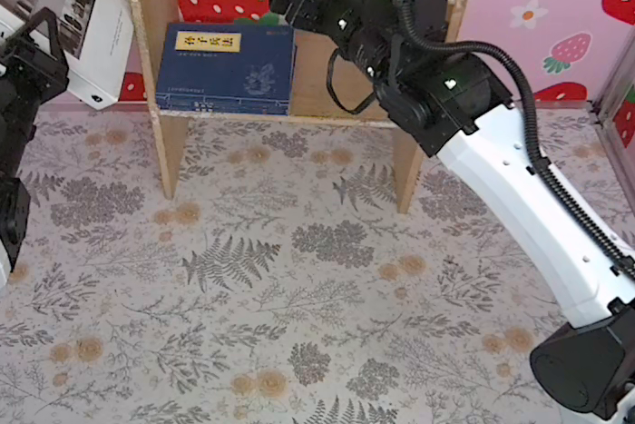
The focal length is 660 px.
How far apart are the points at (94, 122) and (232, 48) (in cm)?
39.9
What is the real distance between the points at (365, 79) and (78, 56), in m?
0.333
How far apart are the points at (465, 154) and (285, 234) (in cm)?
55.4
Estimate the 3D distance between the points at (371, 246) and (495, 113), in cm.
53.2
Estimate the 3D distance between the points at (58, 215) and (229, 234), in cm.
28.5
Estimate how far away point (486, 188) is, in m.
0.547
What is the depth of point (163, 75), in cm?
93.0
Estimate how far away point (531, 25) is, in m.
1.152
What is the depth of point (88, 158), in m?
1.169
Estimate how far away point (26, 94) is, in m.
0.659
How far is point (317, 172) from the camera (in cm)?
114.9
